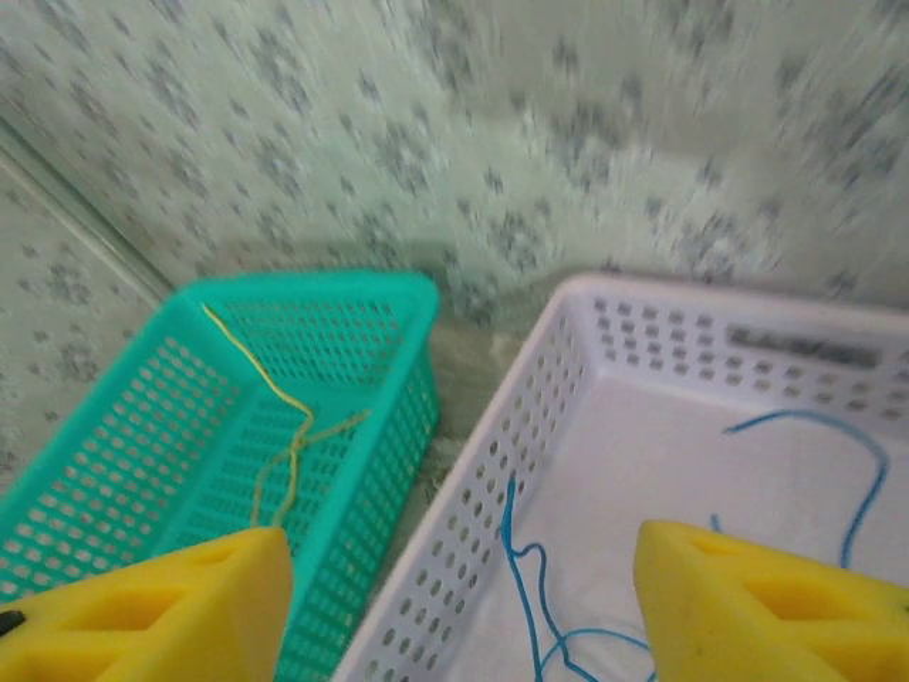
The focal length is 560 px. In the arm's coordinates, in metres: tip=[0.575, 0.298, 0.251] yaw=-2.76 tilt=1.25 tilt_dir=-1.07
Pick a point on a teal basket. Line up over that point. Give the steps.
Teal basket: at (147, 475)
Where the gripper would land: below the image
Offset right in the image ≈ -0.318 m
Offset up in the image ≈ 0.190 m
Image right, in the arm's axes = (cos(yaw), sin(yaw)) = (cos(-2.76), sin(-2.76)) = (-0.928, -0.372)
Image up, in the arm's axes = (-sin(yaw), cos(yaw)) = (0.372, -0.928)
Move = offset right × image right + offset up × image up = -0.318 × (-0.928, -0.372) + 0.190 × (0.372, -0.928) = (0.366, -0.058) m
Goal = tip + move = (0.575, 0.298) + (0.366, -0.058) = (0.941, 0.240) m
Distance to move = √(0.366² + (-0.058)²) = 0.371 m
Lined up already (within 0.02 m)? 0.371 ≥ 0.02, so no
